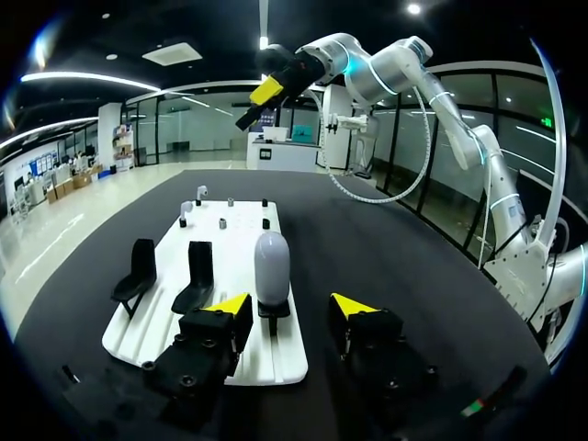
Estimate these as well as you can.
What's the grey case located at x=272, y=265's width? Around 2.1 centimeters, I'd say.
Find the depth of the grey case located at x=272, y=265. I'd say 11.1 centimeters.
